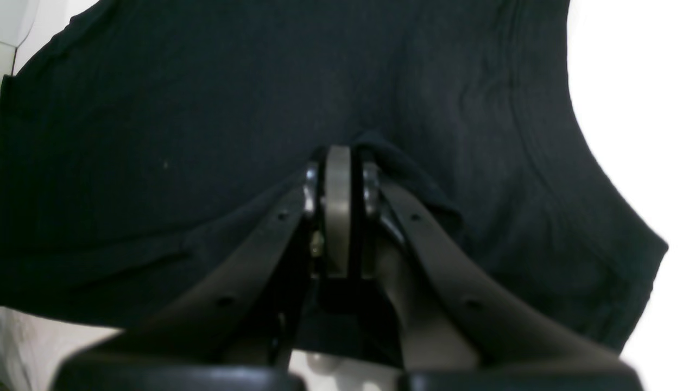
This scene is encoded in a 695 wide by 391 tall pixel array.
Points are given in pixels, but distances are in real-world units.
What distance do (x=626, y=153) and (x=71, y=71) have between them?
0.50m

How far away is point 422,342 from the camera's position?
69 mm

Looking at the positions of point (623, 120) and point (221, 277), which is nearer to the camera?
point (221, 277)

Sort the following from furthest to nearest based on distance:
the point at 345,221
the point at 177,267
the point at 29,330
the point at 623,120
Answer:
the point at 29,330 > the point at 177,267 > the point at 623,120 > the point at 345,221

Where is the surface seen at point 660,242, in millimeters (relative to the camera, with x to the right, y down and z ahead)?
(133, 20, 125)

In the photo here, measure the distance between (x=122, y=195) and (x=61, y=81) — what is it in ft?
0.62

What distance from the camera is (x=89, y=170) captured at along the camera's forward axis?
0.31 meters

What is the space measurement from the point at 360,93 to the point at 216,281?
154 mm

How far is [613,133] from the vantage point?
0.14m

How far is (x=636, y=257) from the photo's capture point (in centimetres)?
12.8

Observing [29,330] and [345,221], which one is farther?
[29,330]

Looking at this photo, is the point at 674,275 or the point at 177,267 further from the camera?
the point at 177,267

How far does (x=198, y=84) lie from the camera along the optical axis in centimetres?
24.8

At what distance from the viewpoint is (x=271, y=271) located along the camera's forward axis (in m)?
0.07

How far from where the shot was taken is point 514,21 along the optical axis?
0.15 m

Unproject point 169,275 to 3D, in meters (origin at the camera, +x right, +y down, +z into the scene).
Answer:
(-0.137, 0.061, 0.228)

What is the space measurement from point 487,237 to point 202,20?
0.909 feet

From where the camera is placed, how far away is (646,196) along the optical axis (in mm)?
129

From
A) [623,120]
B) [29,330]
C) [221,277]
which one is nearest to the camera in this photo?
[221,277]

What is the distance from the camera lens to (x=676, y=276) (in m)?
0.12

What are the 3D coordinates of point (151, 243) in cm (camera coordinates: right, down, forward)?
(-15.8, 3.8, 23.9)

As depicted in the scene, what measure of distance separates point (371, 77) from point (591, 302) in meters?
0.16

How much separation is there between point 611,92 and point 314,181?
0.14 m
